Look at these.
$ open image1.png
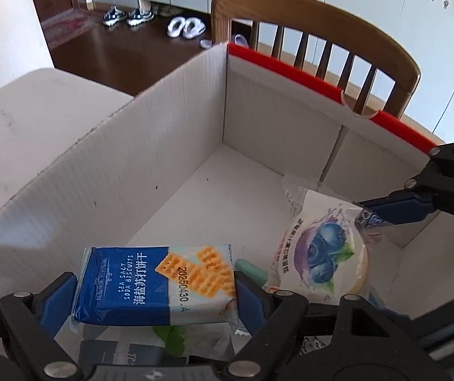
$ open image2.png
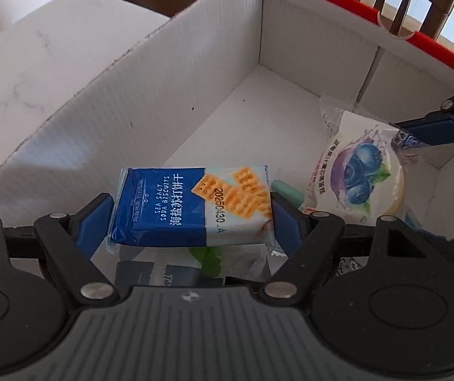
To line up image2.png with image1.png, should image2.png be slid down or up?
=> down
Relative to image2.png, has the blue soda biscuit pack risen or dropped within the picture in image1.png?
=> dropped
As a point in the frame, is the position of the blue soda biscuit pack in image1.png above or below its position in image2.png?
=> below
